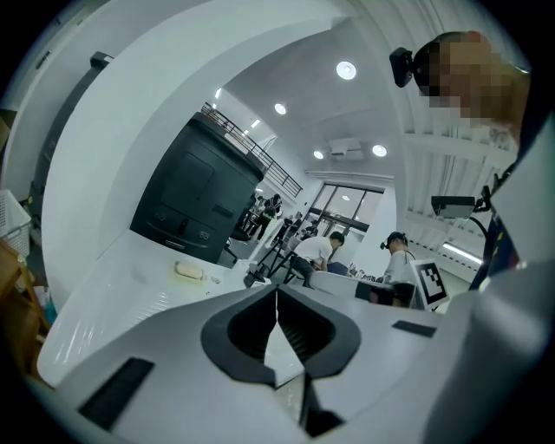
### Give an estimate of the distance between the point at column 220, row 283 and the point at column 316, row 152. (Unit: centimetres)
632.9 cm

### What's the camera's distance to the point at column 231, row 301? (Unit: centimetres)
7.6 cm

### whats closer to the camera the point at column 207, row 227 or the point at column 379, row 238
The point at column 207, row 227

